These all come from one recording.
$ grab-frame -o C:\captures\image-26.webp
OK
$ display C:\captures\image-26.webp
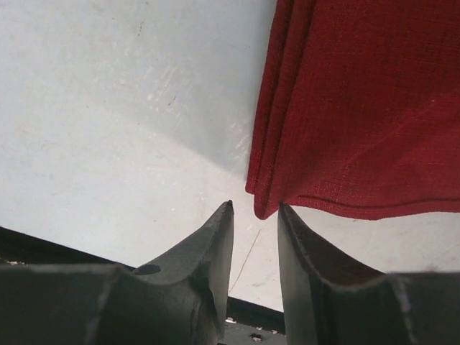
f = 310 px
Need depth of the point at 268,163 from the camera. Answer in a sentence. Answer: The image puts the point at 268,163 at a depth of 0.153 meters.
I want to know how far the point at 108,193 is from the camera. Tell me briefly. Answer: The depth of the point at 108,193 is 0.171 meters.
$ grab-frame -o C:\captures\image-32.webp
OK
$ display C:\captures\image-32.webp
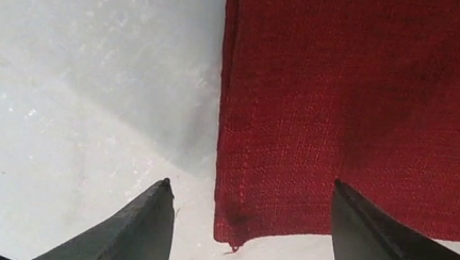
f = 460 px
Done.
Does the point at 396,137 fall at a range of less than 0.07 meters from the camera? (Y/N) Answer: N
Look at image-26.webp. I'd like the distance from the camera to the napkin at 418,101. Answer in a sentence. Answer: The z-distance from the camera to the napkin at 418,101 is 0.124 meters.
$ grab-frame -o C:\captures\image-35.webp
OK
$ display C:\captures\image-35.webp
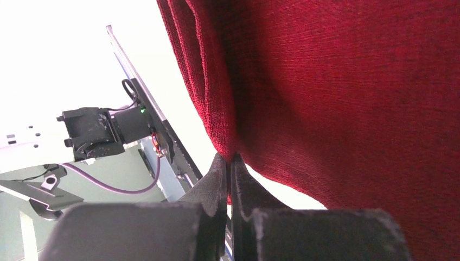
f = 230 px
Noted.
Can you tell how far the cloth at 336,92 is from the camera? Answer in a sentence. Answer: The cloth at 336,92 appears at a camera distance of 0.095 meters.
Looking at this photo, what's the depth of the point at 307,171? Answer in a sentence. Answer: The range from the camera to the point at 307,171 is 0.127 meters.
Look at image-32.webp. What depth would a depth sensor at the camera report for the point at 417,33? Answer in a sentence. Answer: The point at 417,33 appears at a camera distance of 0.123 meters.
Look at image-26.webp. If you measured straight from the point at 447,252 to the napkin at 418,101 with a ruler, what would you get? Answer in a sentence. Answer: In the real scene, the point at 447,252 and the napkin at 418,101 are separated by 0.155 meters, point to point.
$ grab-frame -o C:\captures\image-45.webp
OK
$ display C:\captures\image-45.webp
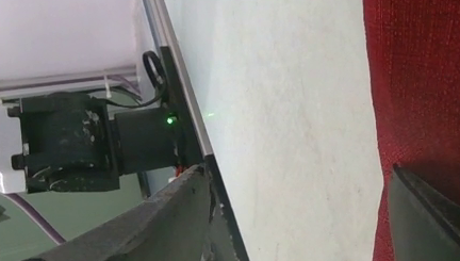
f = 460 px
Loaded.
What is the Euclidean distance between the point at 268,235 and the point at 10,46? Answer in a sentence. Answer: The distance from the point at 268,235 to the point at 10,46 is 0.597 meters.
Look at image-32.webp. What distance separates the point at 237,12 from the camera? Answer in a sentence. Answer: Along the camera's viewing axis, the point at 237,12 is 0.123 meters out.
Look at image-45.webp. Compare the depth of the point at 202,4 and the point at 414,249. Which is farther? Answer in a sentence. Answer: Of the point at 202,4 and the point at 414,249, the camera is farther from the point at 202,4.
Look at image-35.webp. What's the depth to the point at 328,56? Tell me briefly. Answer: The point at 328,56 sits 0.092 meters from the camera.
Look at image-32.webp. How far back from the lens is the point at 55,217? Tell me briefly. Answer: The scene depth at the point at 55,217 is 0.181 meters.
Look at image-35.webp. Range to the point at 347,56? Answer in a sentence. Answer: The image puts the point at 347,56 at a depth of 0.086 meters.
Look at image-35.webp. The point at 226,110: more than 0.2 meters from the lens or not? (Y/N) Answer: N
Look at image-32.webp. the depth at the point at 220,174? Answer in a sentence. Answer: The distance between the lens and the point at 220,174 is 0.156 meters.
